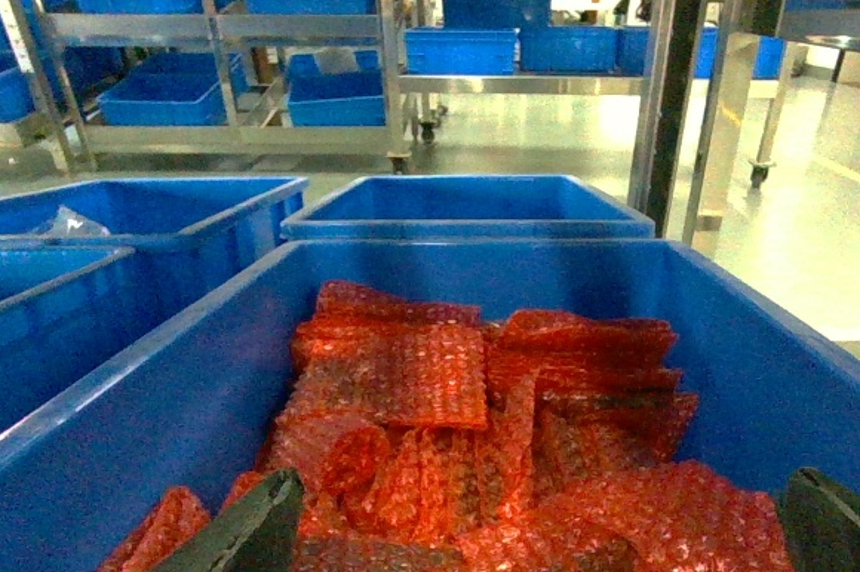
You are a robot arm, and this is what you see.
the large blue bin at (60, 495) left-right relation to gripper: Left.
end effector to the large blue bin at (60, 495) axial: 8.6 centimeters.
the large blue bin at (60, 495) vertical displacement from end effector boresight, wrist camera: 8.7 centimeters down.
